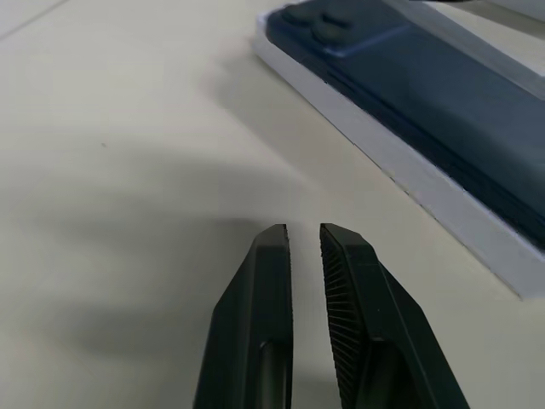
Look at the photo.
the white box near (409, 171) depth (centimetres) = 12.4
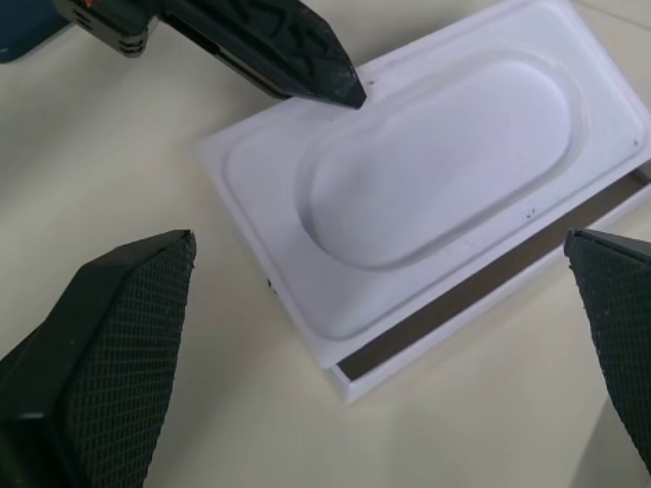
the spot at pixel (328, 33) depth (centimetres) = 17.0
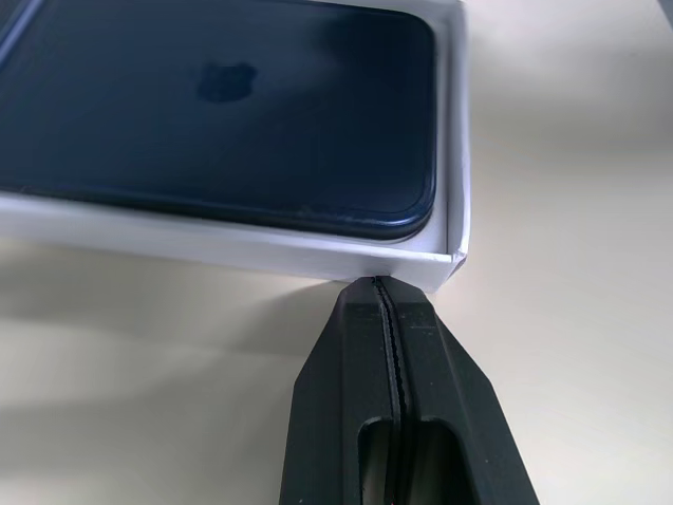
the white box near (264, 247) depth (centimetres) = 9.3
